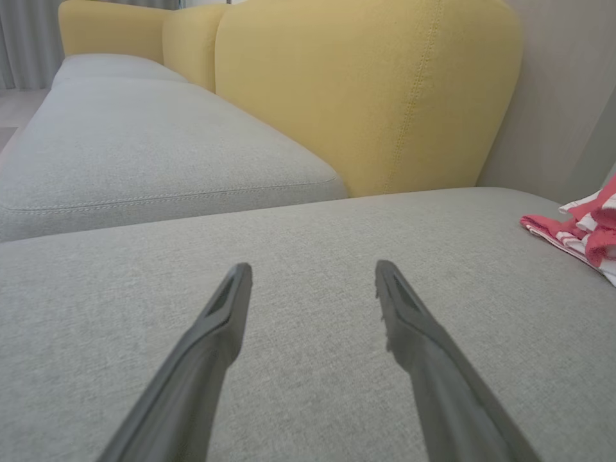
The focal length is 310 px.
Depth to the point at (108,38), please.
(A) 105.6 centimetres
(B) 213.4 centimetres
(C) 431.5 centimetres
(B) 213.4 centimetres
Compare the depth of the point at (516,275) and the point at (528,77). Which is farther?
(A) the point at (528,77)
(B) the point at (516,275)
(A) the point at (528,77)
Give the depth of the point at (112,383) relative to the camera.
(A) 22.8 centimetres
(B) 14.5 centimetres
(B) 14.5 centimetres
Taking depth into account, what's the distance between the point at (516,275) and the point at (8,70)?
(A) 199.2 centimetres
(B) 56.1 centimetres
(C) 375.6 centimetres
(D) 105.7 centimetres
(C) 375.6 centimetres
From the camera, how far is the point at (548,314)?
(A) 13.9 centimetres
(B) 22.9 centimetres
(B) 22.9 centimetres
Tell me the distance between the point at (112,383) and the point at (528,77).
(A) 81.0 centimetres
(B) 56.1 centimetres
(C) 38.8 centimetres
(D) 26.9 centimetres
(A) 81.0 centimetres
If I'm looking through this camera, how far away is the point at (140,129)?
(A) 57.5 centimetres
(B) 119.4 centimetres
(A) 57.5 centimetres
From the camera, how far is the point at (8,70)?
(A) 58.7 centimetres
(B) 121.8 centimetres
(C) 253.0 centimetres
(C) 253.0 centimetres
